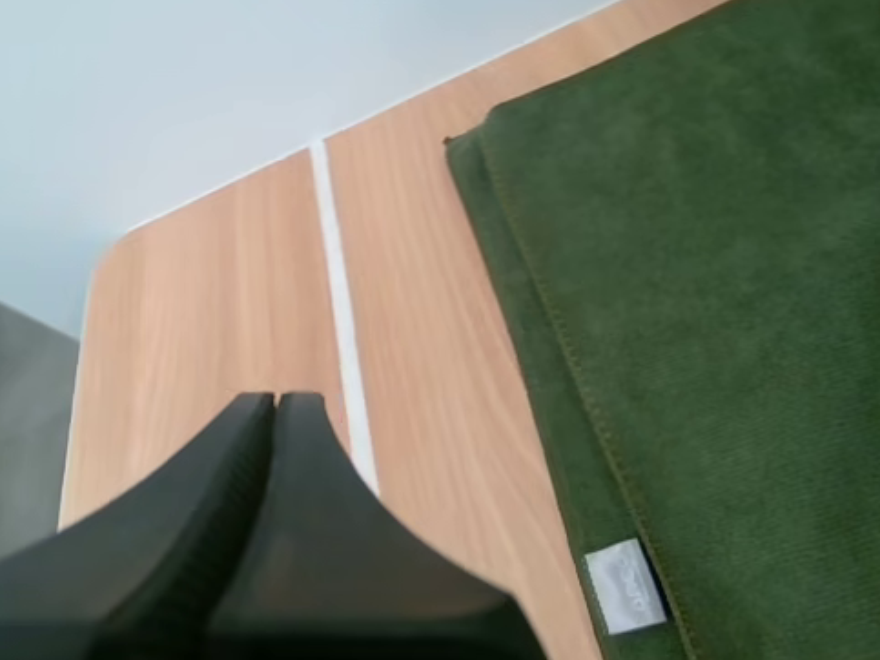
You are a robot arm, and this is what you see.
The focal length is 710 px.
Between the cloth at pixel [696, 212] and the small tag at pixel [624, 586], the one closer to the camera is the small tag.
